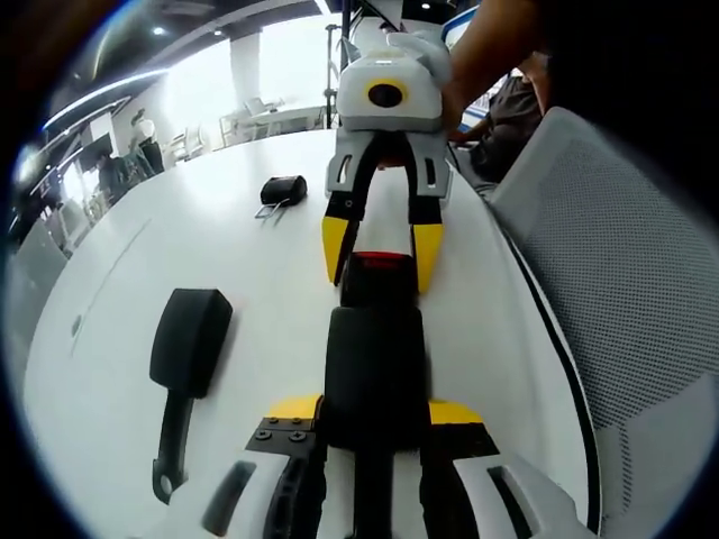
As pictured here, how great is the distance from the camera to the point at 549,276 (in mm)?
189

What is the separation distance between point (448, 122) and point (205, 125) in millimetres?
5195

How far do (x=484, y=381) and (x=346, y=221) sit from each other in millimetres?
146

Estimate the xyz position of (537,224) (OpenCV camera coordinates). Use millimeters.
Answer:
(184, -70, 209)

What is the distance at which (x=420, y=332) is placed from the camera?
0.116 meters

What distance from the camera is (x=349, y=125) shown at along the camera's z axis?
6.01 inches

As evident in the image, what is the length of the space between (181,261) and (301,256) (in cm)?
15.3

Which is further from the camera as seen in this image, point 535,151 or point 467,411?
point 535,151

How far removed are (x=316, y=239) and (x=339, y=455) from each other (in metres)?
0.182

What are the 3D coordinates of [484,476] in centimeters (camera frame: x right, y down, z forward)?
(3.3, 5.5, 4.7)

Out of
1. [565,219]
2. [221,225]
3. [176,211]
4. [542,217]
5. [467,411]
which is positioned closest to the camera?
[467,411]

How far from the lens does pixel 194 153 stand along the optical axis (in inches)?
112.59

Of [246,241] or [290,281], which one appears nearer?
[290,281]

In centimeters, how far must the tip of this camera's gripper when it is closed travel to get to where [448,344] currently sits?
6.2

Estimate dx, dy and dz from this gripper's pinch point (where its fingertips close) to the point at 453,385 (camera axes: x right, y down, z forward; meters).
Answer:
(0.047, 0.002, 0.015)

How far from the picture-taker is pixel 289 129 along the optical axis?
2.180 metres

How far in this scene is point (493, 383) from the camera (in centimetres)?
12.9

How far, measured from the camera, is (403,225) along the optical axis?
0.775 feet

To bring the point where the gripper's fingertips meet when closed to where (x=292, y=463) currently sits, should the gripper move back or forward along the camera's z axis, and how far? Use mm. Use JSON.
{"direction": "back", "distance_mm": 60}

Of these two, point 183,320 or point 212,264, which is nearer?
point 183,320

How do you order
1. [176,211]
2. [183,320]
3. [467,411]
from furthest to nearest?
1. [176,211]
2. [183,320]
3. [467,411]

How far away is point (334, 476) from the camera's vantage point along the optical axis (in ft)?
0.311

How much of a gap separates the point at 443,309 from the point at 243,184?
1.171 feet

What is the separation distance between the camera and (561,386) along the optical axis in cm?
12.1

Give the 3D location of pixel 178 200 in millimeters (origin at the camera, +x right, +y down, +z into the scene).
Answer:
(-371, -167, 321)

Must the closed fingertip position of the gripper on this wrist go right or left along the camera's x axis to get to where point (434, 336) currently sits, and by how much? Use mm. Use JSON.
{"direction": "right", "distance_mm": 39}

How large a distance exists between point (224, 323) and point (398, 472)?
148 mm
